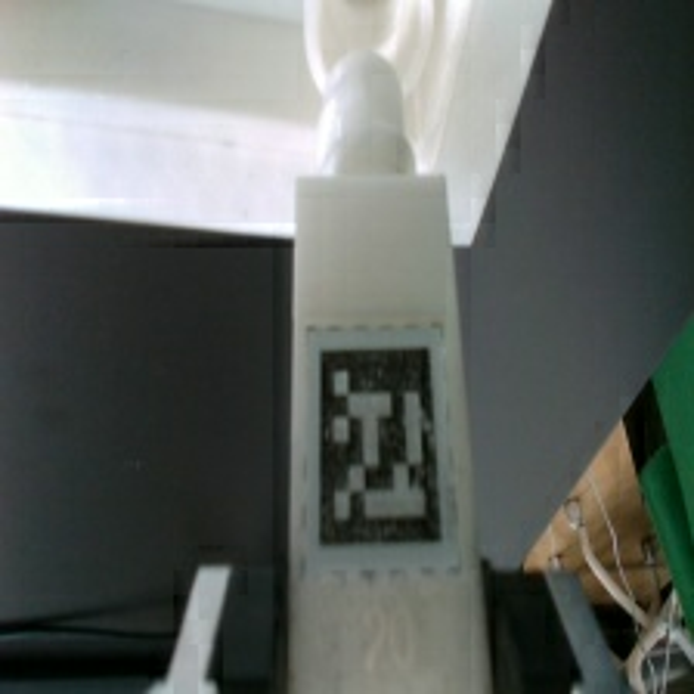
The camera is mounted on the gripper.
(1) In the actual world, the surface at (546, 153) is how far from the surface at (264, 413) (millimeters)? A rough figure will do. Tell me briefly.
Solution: Roughly 156 millimetres in a straight line.
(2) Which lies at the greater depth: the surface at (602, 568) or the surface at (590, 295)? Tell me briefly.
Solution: I'd go with the surface at (602, 568).
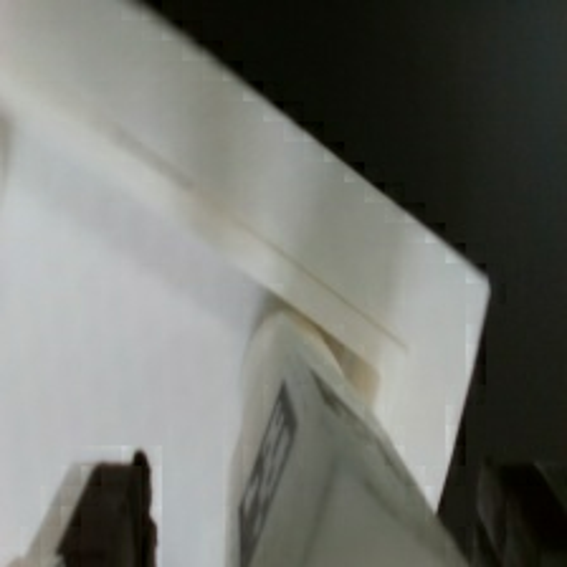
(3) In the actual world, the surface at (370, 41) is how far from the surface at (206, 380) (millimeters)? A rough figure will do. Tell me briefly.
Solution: Roughly 88 millimetres in a straight line.
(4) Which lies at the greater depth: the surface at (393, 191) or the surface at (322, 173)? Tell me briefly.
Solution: I'd go with the surface at (393, 191).
